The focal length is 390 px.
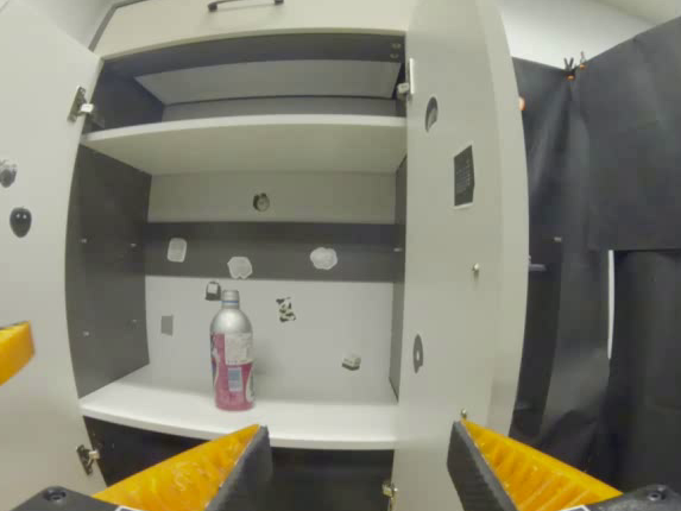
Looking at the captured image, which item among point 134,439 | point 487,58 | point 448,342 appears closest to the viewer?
point 487,58

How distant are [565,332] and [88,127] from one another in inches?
47.58

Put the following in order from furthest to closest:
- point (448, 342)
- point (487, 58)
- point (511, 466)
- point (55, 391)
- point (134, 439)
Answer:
1. point (134, 439)
2. point (55, 391)
3. point (448, 342)
4. point (487, 58)
5. point (511, 466)

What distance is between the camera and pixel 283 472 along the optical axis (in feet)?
2.106

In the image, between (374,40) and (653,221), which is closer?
(374,40)

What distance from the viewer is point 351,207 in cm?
70.7

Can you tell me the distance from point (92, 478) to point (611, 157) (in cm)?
141.7

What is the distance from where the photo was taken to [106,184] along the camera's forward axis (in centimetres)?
53.8

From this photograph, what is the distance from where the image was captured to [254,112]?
2.360ft

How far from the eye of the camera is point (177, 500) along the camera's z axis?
79 mm

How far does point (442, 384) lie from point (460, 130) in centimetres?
21.8

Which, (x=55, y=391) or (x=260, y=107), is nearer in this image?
(x=55, y=391)

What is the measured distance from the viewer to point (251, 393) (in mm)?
539

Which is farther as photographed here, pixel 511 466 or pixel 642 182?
pixel 642 182

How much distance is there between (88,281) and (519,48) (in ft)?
4.608

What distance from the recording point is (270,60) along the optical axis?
54.3cm

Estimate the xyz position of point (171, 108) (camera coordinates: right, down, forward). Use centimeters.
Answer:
(-36.6, -36.6, 71.3)

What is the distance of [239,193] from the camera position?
71.1cm

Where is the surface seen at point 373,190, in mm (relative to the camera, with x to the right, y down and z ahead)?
(62, -139, 706)

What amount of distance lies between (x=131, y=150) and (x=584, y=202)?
1116 millimetres

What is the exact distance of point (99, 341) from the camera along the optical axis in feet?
1.699

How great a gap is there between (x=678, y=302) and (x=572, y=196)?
467 millimetres

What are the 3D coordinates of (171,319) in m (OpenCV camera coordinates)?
(-0.341, 0.140, 0.704)
